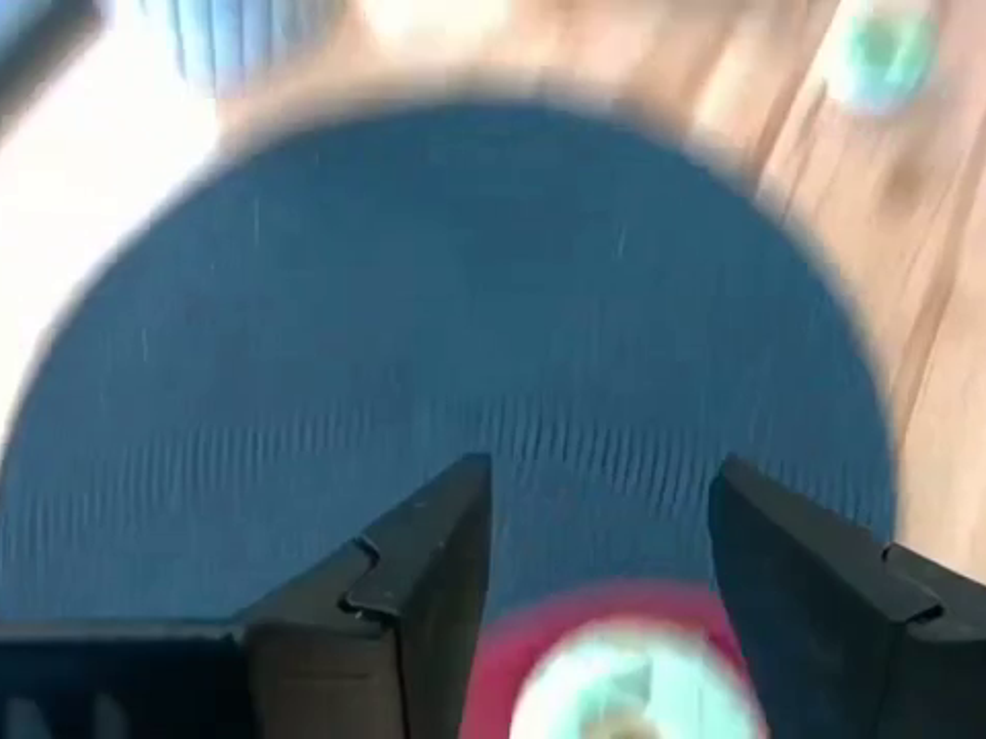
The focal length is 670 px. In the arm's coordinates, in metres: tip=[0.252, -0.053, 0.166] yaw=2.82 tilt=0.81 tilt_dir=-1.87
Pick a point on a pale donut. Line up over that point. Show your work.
Pale donut: at (611, 688)
Where the gripper would land: (586, 610)
Offset right in the image ≈ 0.008 m
Offset up in the image ≈ -0.026 m
Image right, in the arm's axes = (cos(yaw), sin(yaw)) = (cos(2.82), sin(2.82)) = (-0.949, 0.316)
Image up, in the arm's axes = (-sin(yaw), cos(yaw)) = (-0.316, -0.949)
Move = offset right * image right + offset up * image up = 0.008 * (-0.949, 0.316) + (-0.026) * (-0.316, -0.949) = (0.001, 0.027) m
New position = tip + move = (0.252, -0.053) + (0.001, 0.027) = (0.253, -0.026) m
Length of the move = sqrt(0.001^2 + 0.027^2) = 0.027 m
Lined up to begin with (within 0.02 m)? 0.027 >= 0.02, so no
